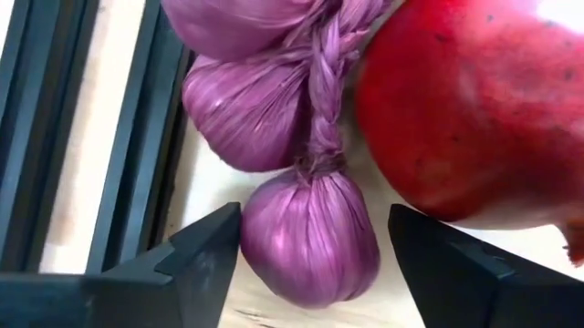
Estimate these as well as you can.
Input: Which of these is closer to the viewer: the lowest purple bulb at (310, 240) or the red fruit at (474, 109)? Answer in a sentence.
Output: I'd say the red fruit.
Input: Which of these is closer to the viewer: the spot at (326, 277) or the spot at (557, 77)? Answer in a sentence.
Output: I'd say the spot at (557, 77).
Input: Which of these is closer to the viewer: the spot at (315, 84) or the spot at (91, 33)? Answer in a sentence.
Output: I'd say the spot at (315, 84).
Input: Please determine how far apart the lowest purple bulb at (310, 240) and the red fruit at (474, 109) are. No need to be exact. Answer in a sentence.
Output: It comes to 2 in.
